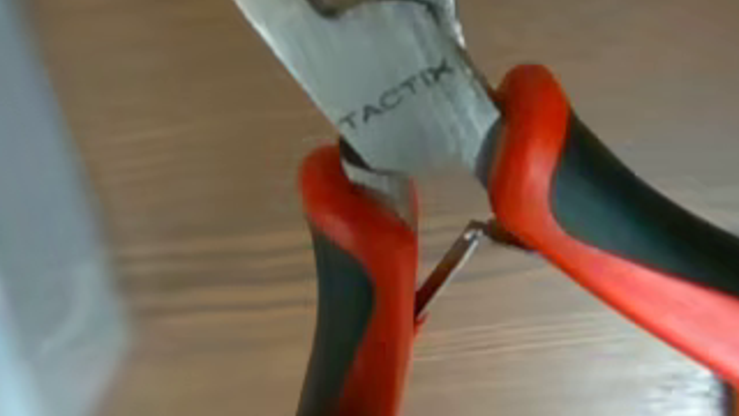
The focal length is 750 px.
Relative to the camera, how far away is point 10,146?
254 millimetres

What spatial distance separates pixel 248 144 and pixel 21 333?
0.372ft

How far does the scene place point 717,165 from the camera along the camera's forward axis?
251mm

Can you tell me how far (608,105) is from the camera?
0.808 ft

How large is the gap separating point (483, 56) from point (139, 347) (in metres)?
0.160

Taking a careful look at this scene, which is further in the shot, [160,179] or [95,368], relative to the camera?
[95,368]

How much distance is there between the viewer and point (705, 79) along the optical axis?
24.3 centimetres

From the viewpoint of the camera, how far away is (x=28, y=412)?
0.282 metres

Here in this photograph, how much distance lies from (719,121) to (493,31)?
0.079 m

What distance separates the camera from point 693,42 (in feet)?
0.788

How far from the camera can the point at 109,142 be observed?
25.3cm

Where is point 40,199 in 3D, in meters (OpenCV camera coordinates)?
(-0.116, -0.003, 0.259)

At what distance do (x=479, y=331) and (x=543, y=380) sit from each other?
0.030 metres

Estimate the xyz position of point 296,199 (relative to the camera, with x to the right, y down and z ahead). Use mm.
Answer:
(-25, -3, 257)

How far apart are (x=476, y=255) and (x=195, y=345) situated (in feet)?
0.350

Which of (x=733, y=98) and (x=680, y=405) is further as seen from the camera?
(x=680, y=405)

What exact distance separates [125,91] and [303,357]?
0.369ft

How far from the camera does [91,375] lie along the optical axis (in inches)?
10.90

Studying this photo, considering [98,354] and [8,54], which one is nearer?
[8,54]

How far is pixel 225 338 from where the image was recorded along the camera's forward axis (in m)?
0.272

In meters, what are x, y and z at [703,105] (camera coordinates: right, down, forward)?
(0.107, -0.033, 0.245)
